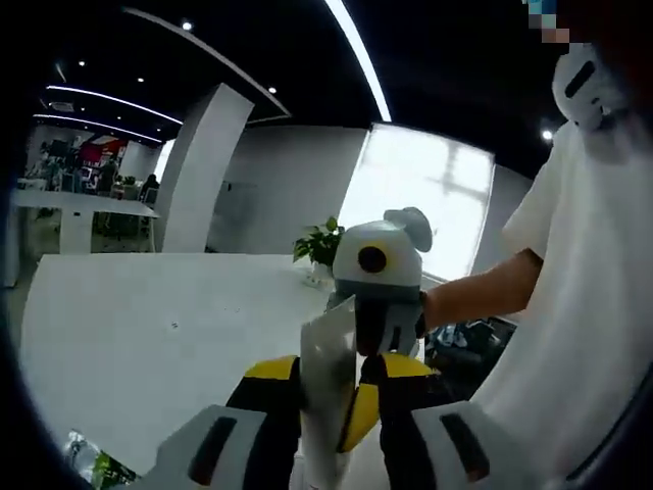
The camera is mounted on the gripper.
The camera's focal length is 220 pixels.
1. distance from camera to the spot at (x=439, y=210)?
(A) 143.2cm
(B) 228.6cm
B
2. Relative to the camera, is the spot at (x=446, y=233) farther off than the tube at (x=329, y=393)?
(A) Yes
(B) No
A
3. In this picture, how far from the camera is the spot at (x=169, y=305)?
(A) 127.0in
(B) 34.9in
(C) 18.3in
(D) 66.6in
C
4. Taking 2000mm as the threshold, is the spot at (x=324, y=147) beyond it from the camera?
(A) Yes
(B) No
A
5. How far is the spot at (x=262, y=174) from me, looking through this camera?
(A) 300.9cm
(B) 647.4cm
A
